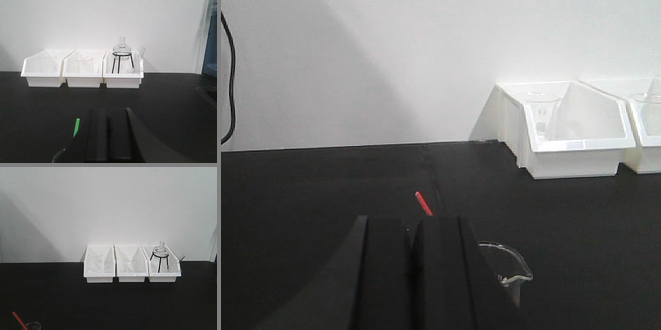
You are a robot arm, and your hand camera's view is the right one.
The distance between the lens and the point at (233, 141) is 81.4 centimeters.
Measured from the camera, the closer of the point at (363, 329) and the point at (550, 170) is the point at (363, 329).
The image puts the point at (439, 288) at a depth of 8.6 centimeters.
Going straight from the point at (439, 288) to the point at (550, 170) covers 61.6 centimeters.
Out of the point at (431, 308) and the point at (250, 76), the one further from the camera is the point at (250, 76).
